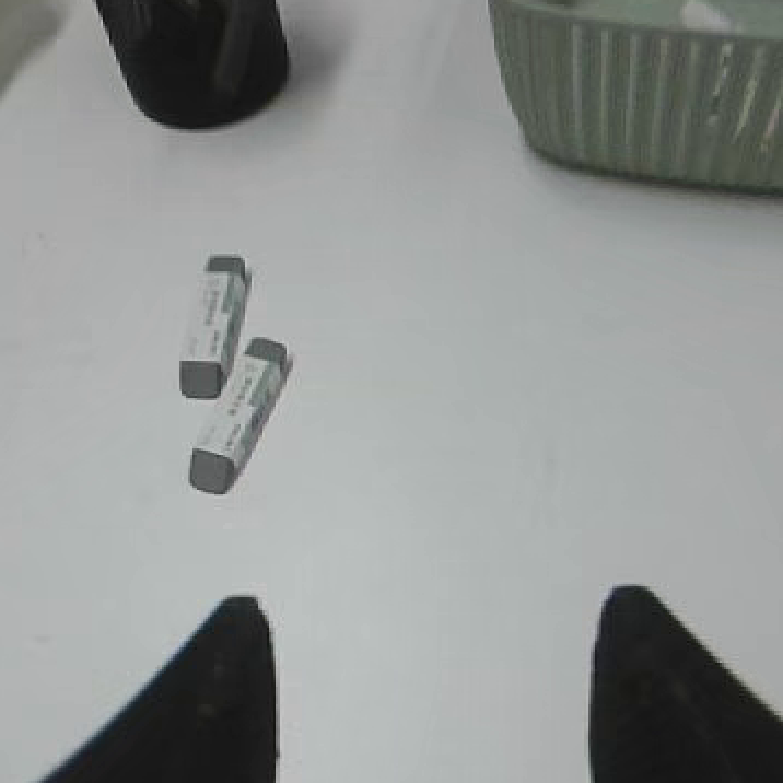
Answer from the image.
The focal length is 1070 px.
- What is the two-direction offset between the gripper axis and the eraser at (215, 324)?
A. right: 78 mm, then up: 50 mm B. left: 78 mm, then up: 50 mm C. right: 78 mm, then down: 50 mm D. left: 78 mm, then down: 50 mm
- D
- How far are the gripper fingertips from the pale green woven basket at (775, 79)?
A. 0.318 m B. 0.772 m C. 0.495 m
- A
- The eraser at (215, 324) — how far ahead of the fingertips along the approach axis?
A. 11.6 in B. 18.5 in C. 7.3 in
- A
